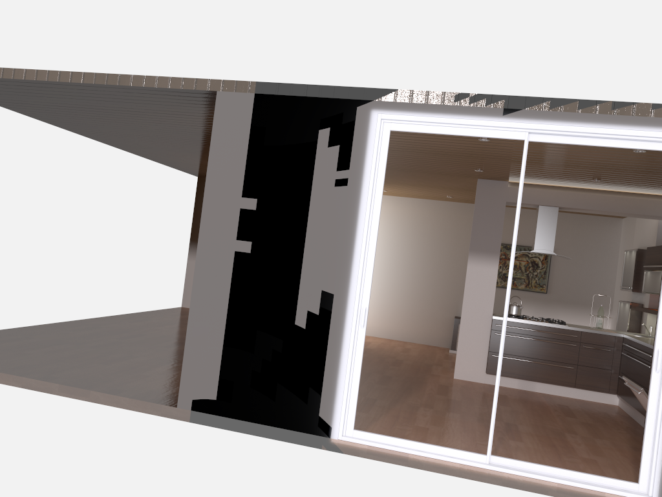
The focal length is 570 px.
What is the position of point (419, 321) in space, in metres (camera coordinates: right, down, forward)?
(1.66, 1.36, 10.72)

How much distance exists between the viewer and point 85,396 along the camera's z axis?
5.04 metres

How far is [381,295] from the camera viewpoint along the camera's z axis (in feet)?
35.8

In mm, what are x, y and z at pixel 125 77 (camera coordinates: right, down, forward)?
(-1817, -1513, 5074)

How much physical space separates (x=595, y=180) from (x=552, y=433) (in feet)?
10.00

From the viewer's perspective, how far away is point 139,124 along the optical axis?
22.4 ft

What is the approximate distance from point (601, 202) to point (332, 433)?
4922 mm

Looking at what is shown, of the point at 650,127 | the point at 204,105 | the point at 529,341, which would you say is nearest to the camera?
the point at 650,127

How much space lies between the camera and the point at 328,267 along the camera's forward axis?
15.1ft

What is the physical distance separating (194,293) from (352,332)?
4.55ft

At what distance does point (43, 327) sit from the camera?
7.68 m

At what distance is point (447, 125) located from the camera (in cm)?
445

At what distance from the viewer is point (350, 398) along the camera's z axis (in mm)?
4543

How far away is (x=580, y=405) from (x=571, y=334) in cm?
87

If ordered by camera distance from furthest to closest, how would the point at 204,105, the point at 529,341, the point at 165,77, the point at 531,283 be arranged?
the point at 531,283, the point at 529,341, the point at 204,105, the point at 165,77

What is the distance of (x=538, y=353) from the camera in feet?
24.2

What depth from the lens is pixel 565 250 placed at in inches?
401

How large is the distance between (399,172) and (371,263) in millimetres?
3710

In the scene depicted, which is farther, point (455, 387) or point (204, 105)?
point (455, 387)

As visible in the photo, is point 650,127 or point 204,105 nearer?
point 650,127

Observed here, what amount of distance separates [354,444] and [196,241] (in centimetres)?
805

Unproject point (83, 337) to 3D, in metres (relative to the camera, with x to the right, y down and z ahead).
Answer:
(-3.17, 1.14, 7.36)

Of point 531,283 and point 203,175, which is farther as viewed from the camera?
point 203,175
